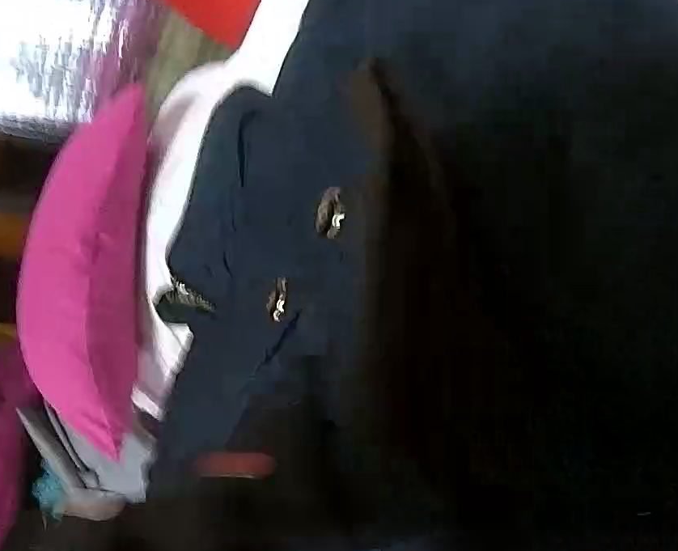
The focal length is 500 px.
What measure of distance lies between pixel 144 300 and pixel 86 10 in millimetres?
519

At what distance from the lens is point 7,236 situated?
0.766 m

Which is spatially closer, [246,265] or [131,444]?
[246,265]

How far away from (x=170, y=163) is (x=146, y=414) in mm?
394

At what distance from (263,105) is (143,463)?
539mm

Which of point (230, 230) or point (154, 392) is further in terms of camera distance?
point (154, 392)

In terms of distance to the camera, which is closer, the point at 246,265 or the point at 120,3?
the point at 246,265

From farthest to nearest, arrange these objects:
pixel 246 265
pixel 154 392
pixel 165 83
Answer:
1. pixel 165 83
2. pixel 154 392
3. pixel 246 265

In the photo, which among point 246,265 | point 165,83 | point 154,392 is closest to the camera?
point 246,265

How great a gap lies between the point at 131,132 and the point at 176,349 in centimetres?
24.8

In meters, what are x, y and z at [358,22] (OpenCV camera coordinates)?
(0.006, -0.090, 0.162)

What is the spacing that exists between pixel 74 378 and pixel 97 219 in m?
0.175

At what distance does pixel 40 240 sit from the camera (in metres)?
0.478

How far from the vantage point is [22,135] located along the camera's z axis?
31.84 inches

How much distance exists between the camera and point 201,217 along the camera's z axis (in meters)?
0.284

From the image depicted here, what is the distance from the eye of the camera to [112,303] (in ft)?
1.567

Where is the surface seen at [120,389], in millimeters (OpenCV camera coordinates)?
(-241, 128, 503)

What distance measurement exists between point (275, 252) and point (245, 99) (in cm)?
11.2

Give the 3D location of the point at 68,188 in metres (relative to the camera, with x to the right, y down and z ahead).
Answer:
(-0.270, -0.081, 0.438)

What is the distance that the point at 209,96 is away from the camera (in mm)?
475

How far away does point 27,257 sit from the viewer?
0.512 m

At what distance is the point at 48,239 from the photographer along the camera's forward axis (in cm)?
46.1

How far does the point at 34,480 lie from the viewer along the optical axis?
26.74 inches
